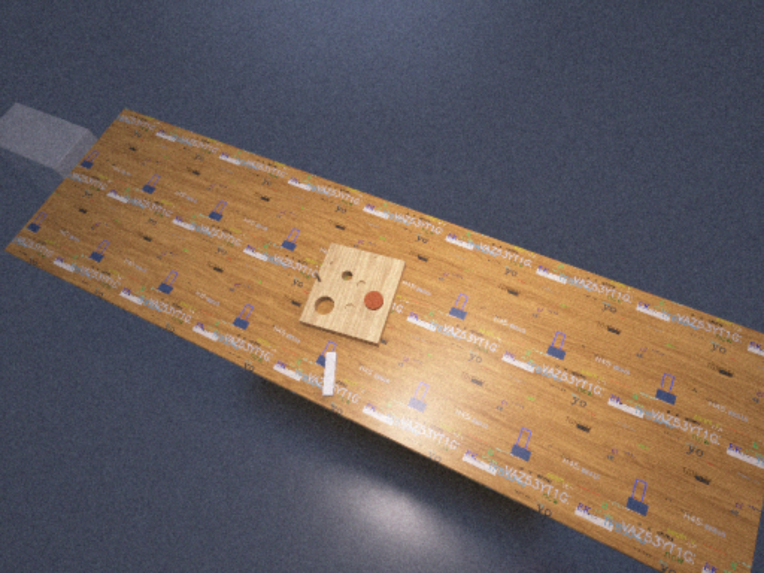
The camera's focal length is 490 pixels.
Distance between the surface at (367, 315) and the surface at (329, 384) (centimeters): 17.2
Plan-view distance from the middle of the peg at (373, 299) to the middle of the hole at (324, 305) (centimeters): 11.4
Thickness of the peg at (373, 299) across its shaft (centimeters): 4.3
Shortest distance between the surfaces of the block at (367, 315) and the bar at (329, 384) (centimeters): 4.3
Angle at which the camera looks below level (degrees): 65
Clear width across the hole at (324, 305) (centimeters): 4.6
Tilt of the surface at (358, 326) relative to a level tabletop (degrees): 0
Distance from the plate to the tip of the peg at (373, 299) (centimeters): 1.1
